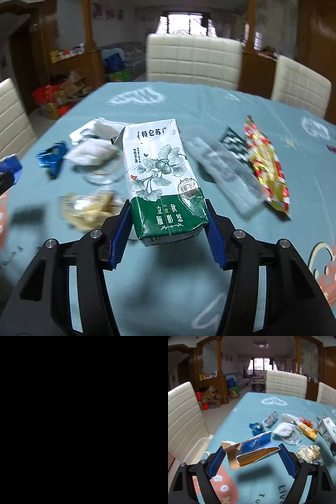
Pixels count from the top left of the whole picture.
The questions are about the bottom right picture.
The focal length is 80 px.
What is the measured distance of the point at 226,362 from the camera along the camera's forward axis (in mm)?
3162

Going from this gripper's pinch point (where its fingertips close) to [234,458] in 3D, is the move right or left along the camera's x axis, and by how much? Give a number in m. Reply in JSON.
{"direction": "left", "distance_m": 0.024}

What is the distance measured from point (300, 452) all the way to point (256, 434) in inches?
4.78

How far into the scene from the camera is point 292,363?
3.075m

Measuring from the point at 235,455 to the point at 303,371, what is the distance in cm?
279.5

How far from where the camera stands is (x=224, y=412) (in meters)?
1.893

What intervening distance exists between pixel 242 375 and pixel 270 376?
515.0cm

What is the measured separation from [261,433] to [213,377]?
2.330 m

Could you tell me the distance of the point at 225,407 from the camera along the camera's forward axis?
6.991 feet

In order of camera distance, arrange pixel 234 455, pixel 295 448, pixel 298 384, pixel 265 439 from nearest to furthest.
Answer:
pixel 234 455 < pixel 265 439 < pixel 295 448 < pixel 298 384

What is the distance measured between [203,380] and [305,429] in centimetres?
263.8

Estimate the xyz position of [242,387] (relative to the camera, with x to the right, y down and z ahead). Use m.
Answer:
(-0.441, -1.518, 3.475)

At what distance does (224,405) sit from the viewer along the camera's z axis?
219.7cm

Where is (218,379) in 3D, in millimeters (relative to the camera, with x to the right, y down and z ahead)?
(-919, -1116, 1853)

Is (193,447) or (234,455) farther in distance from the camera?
(193,447)

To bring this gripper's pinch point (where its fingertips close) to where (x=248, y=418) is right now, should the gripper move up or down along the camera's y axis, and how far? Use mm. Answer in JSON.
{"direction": "up", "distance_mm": 48}

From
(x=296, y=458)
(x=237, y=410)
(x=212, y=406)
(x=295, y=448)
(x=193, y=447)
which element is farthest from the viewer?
(x=212, y=406)

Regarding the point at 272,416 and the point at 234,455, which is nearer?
the point at 234,455

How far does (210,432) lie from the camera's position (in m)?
1.323

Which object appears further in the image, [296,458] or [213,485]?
[213,485]

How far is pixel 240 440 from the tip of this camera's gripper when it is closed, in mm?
107

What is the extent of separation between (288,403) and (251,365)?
5754mm

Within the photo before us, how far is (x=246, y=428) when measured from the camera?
272mm

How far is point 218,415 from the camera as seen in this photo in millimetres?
1778

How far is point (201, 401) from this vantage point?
76.38 inches

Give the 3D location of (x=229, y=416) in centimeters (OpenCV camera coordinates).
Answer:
(-9.8, -1.6, 33.9)

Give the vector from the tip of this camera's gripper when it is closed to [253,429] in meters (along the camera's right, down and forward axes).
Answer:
(0.005, -0.015, 0.090)
